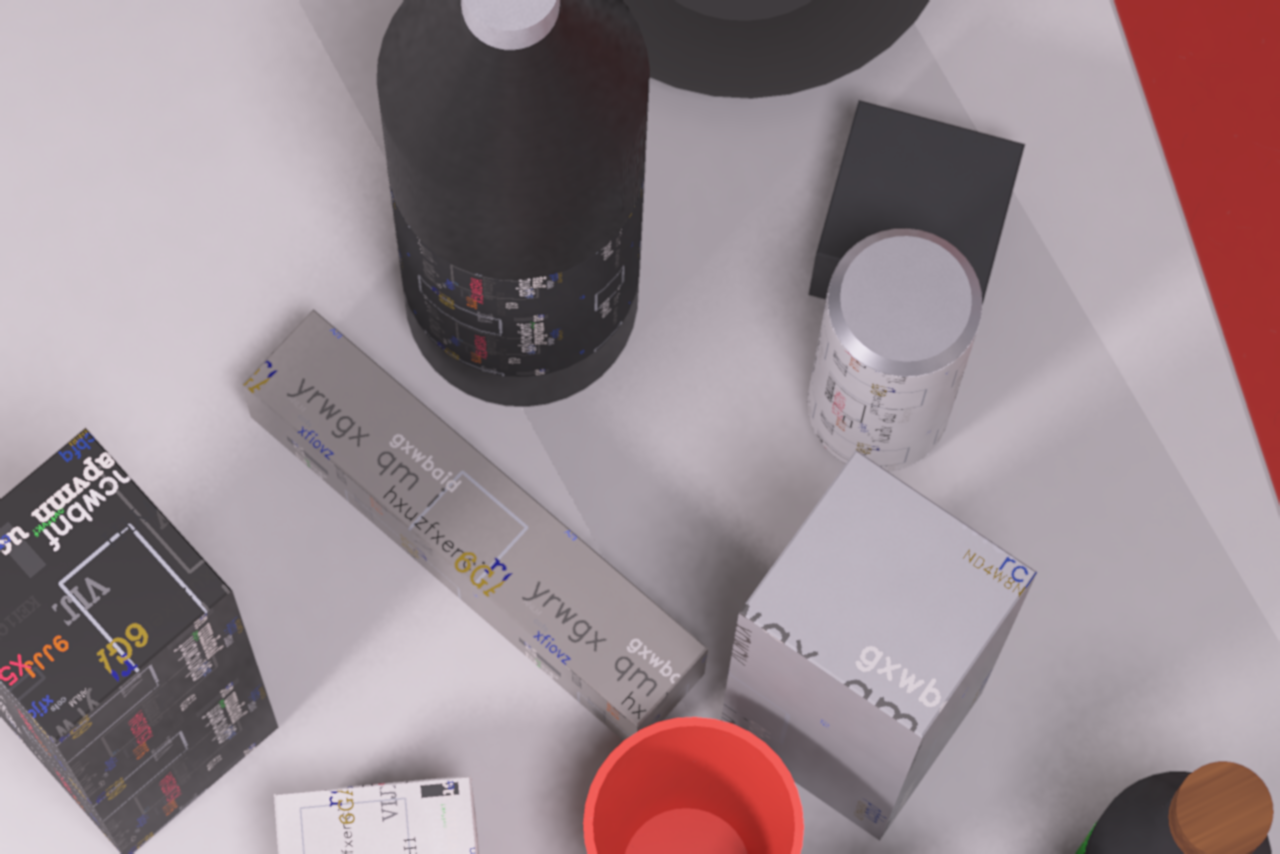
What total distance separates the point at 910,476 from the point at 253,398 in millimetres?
245

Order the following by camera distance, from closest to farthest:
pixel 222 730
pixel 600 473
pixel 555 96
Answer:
1. pixel 555 96
2. pixel 222 730
3. pixel 600 473

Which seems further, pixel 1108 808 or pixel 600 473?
pixel 600 473

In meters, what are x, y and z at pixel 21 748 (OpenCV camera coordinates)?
(-0.225, 0.117, 1.500)

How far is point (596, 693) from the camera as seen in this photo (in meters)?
1.466

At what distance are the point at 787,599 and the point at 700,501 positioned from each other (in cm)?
20.7

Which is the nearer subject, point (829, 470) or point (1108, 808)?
point (1108, 808)

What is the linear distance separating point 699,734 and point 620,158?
0.215 metres

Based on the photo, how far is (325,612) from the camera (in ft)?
4.973

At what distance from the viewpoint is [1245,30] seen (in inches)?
92.53

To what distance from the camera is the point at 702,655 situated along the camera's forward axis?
147.0cm

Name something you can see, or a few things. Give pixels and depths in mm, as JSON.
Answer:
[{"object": "box", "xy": [871, 642], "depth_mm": 1322}]

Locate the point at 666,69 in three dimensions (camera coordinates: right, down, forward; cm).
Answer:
(1.0, -13.5, 155.9)

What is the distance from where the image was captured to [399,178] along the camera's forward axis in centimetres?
135.4

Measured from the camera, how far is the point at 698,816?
4.899ft

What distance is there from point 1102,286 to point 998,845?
21.7cm

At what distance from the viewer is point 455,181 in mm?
1311

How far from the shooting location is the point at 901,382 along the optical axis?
1.415 m
